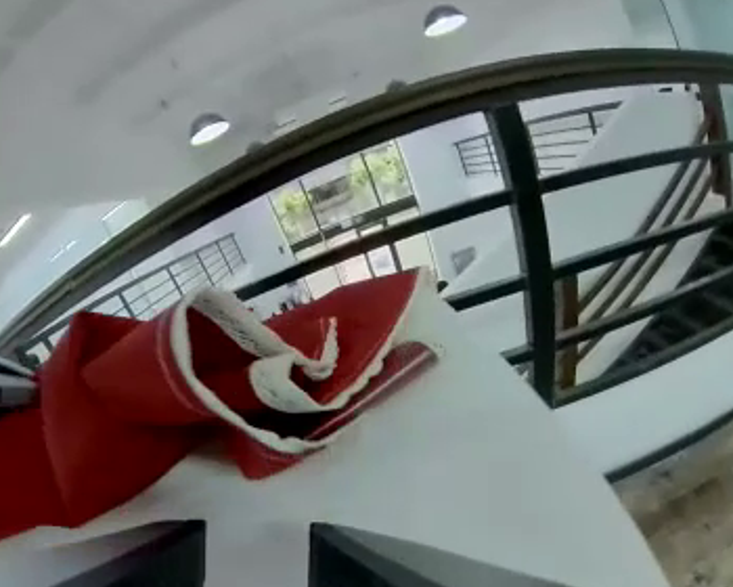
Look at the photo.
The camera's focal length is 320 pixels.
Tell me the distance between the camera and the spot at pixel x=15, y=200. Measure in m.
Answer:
about 1.96 meters
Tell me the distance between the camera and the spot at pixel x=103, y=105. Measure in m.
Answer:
about 3.17 meters
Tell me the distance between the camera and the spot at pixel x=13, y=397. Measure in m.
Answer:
about 0.19 meters
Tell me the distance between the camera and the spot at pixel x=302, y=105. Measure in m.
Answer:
about 6.01 meters
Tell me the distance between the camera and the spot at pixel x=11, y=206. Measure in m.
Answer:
about 1.89 meters
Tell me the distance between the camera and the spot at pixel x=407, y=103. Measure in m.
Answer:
about 0.56 meters
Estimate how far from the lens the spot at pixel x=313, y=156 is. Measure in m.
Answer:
about 0.56 meters
